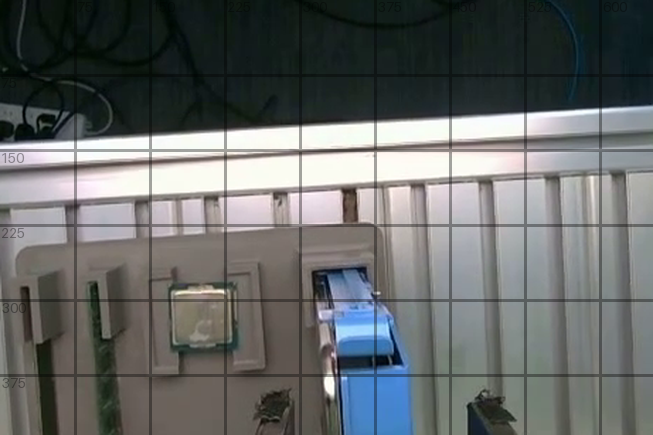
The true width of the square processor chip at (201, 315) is thirty-five millimetres.
